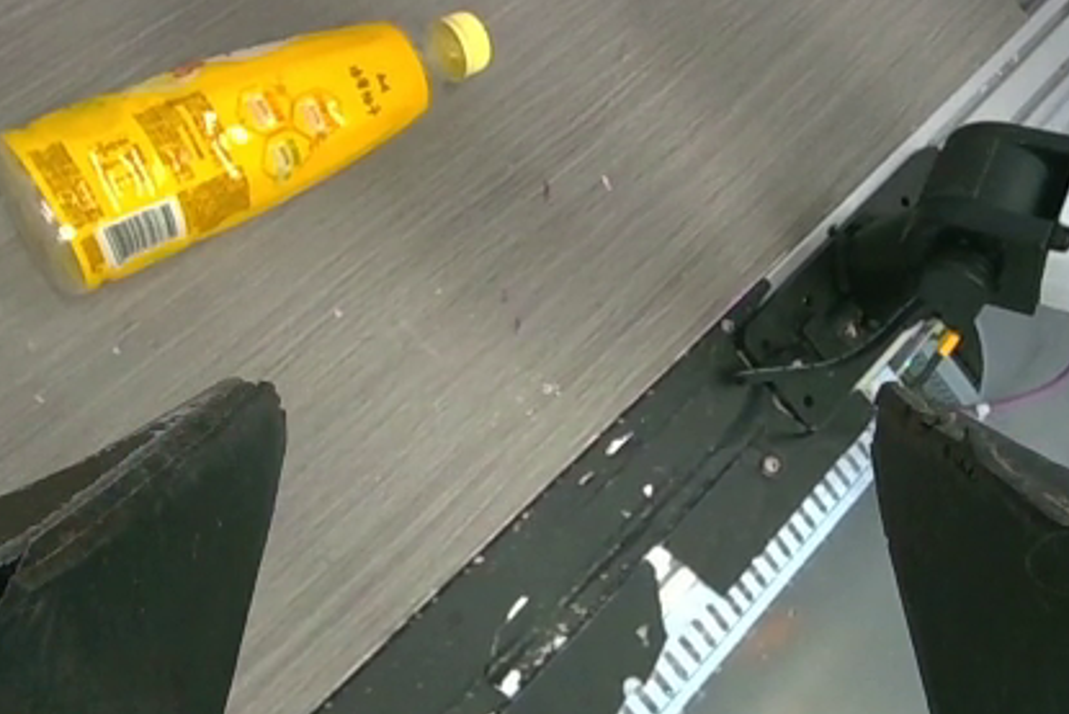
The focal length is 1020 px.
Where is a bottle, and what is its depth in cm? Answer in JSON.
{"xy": [124, 176], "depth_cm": 37.8}
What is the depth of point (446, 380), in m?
0.48
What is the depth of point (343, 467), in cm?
45.8
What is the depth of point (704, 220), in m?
0.56
